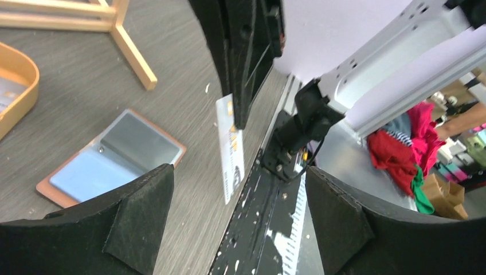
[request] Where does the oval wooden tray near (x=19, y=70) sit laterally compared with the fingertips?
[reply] left 255 mm
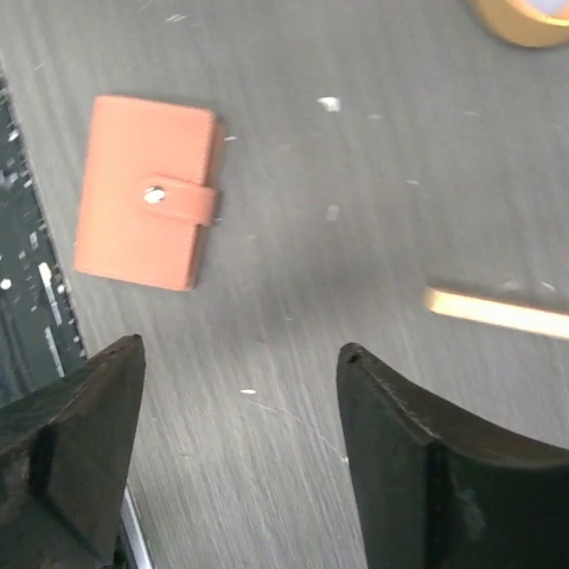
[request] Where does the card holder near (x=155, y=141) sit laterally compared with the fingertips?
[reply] left 49 mm
